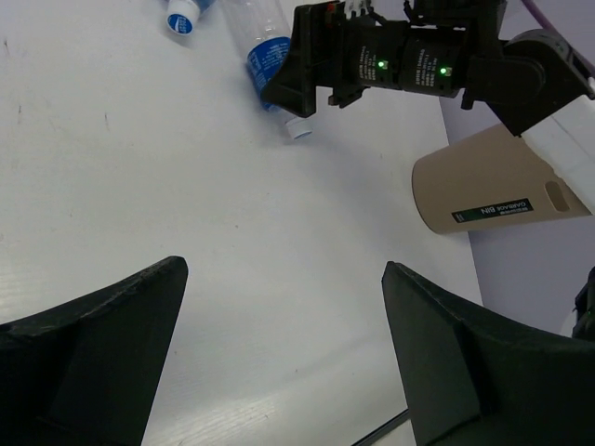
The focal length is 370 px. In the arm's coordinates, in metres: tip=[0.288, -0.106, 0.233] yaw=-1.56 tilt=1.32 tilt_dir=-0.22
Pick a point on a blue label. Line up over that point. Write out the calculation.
Blue label: at (265, 59)
Spot straight below the gripper: (116, 311)
Gap right in the picture ≈ 0.099 m
Gap up in the picture ≈ 0.294 m
Picture right, in the arm's axes = (cos(yaw), sin(yaw)) = (cos(-1.56), sin(-1.56)) = (0.011, -1.000)
Picture up, in the arm's axes = (-sin(yaw), cos(yaw)) = (1.000, 0.011)
Move = gap right × picture right + gap up × picture up = 0.099 × (0.011, -1.000) + 0.294 × (1.000, 0.011) = (0.295, -0.096) m
Goal = tip + move = (0.288, -0.106) + (0.295, -0.096) = (0.583, -0.202) m
Length of the move = √(0.295² + (-0.096)²) = 0.310 m
Lined up already (within 0.02 m)? 0.310 ≥ 0.02, so no
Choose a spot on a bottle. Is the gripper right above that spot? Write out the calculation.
Bottle: at (258, 27)
Spot straight below the gripper: (116, 311)
Gap right in the picture ≈ 0.087 m
Gap up in the picture ≈ 0.334 m
Picture right, in the arm's axes = (cos(yaw), sin(yaw)) = (cos(-1.56), sin(-1.56)) = (0.011, -1.000)
Picture up, in the arm's axes = (-sin(yaw), cos(yaw)) = (1.000, 0.011)
Move = gap right × picture right + gap up × picture up = 0.087 × (0.011, -1.000) + 0.334 × (1.000, 0.011) = (0.335, -0.083) m
Goal = tip + move = (0.288, -0.106) + (0.335, -0.083) = (0.623, -0.189) m
Length of the move = √(0.335² + (-0.083)²) = 0.345 m
Lined up (within 0.02 m)? 0.345 ≥ 0.02, so no
